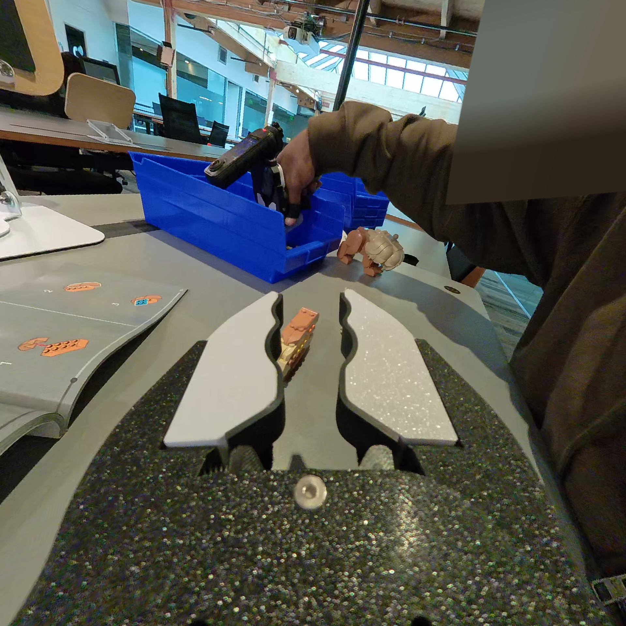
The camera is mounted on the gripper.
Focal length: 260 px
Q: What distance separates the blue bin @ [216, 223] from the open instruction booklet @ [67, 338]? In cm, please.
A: The blue bin @ [216, 223] and the open instruction booklet @ [67, 338] are 23.8 centimeters apart.
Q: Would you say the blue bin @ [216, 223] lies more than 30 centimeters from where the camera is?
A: yes
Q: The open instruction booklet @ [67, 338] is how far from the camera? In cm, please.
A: The open instruction booklet @ [67, 338] appears at a camera distance of 18.5 centimeters.
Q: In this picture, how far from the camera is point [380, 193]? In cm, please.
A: From where the picture was taken, point [380, 193] is about 80.5 centimeters away.
